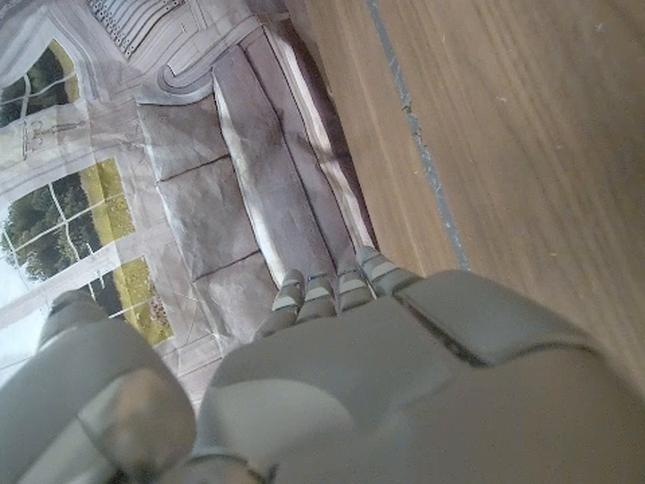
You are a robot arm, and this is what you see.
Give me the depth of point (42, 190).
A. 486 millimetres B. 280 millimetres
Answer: A
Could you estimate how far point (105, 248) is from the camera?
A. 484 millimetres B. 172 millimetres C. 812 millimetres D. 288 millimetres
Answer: A
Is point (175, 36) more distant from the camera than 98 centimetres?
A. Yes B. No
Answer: B
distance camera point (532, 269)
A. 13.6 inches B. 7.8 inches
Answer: B
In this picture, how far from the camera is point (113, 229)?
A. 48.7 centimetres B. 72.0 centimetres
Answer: A
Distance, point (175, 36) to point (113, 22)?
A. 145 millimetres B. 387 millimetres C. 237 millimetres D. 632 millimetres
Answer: A
